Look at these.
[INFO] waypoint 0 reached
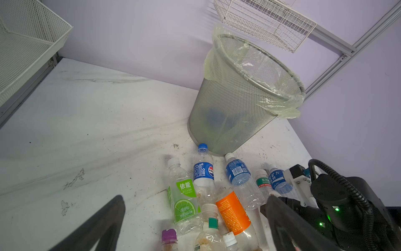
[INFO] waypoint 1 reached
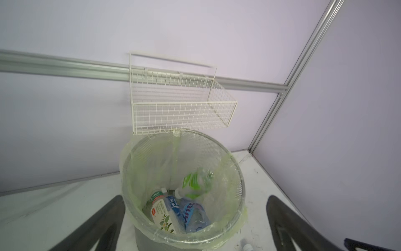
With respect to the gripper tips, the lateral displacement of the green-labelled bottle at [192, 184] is 1.2 cm to the left.
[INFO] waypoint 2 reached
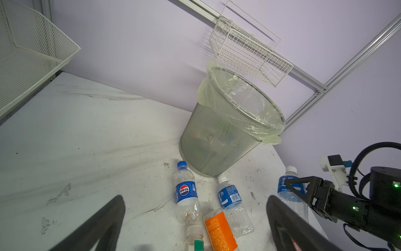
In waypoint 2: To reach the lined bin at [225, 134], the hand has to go right.
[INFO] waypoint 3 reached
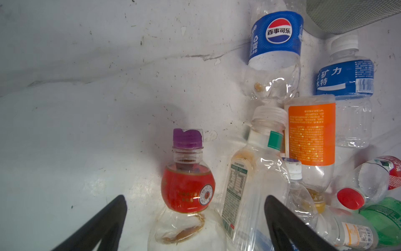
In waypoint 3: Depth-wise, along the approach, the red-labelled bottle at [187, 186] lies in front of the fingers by 2.9 cm.
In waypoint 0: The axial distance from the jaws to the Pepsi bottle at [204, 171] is 22.2 cm.
